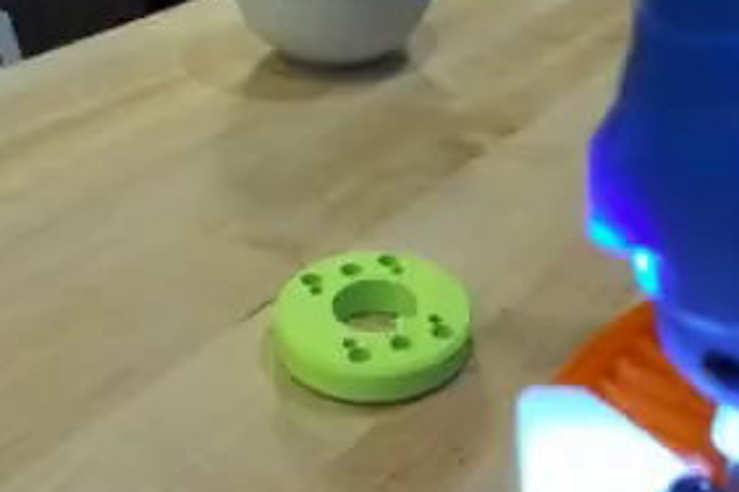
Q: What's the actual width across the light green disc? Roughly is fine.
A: 83 mm
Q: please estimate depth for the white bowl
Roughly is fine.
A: 614 mm
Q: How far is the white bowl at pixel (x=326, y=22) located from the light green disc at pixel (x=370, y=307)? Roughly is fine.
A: 252 mm
